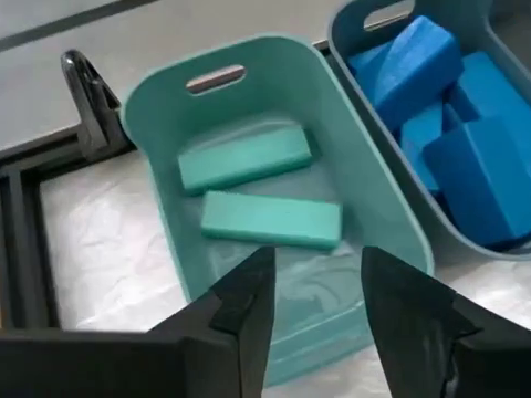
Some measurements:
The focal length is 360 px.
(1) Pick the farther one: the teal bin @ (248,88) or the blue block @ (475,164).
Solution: The teal bin.
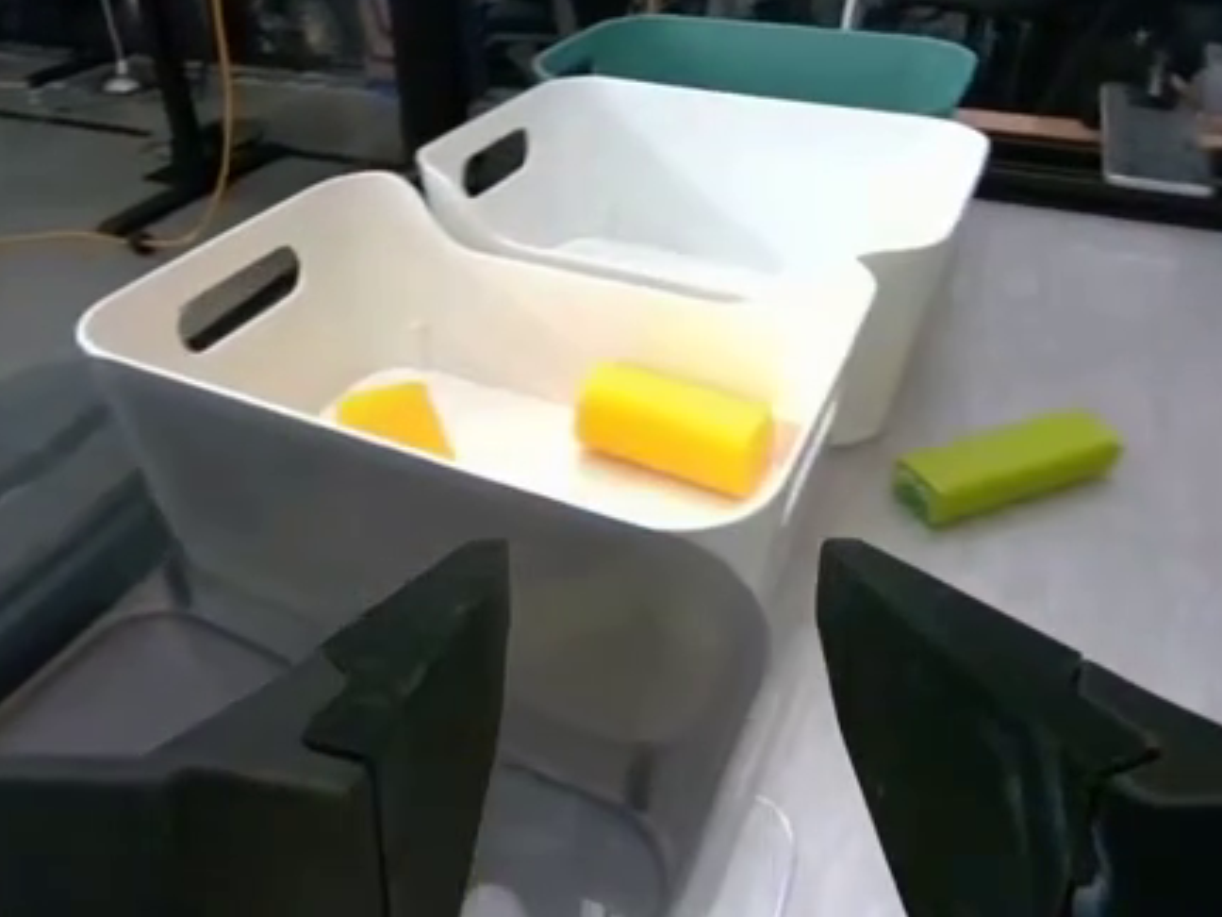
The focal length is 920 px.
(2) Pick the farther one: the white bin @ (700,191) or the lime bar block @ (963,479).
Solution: The white bin.
